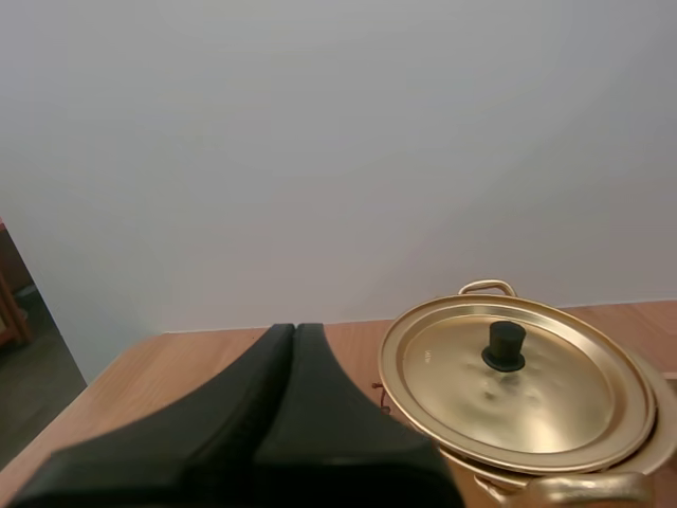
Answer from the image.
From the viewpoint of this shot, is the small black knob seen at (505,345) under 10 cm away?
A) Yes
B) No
B)
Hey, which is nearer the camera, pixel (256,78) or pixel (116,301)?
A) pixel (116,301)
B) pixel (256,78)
B)
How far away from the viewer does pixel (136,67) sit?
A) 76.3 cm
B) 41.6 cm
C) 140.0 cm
B)
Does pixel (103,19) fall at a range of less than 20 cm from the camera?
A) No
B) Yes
A)
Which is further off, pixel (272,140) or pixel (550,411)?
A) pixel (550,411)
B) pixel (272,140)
B)
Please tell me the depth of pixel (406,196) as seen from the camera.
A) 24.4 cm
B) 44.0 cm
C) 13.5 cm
B)
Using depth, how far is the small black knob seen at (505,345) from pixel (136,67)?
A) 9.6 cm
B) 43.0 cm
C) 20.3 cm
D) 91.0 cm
B)
